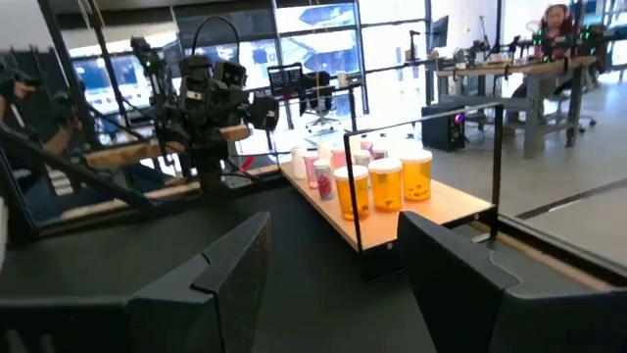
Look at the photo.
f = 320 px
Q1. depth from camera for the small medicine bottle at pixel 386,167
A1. 42.9 centimeters.

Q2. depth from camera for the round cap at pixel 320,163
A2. 54.8 centimeters.

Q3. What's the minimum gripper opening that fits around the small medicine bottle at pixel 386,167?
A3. 4.0 centimeters.

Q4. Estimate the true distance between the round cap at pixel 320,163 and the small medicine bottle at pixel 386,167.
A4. 14.7 centimeters.

